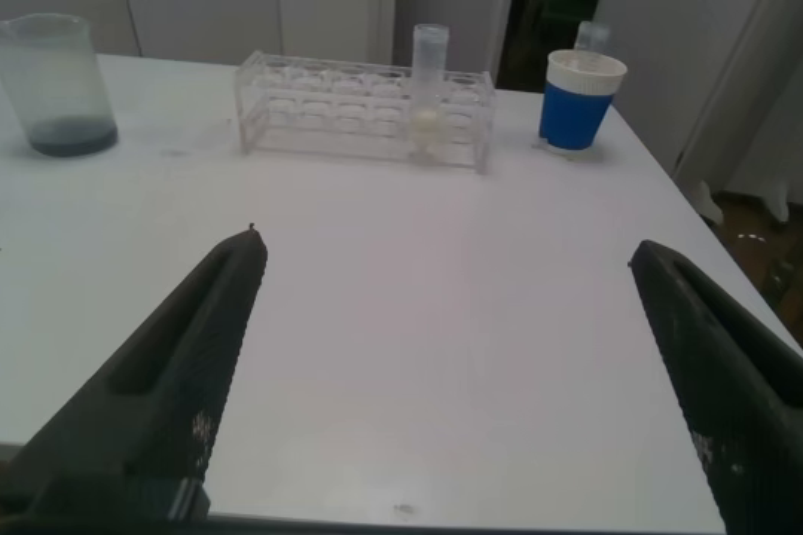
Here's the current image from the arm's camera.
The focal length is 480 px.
How long is the cup @ x=585, y=73 at its longest point?
A) 4 inches
B) 6 inches
Answer:
A)
1 inch of clearance, enough for the cup @ x=585, y=73?
A) No
B) Yes
Answer:
A)
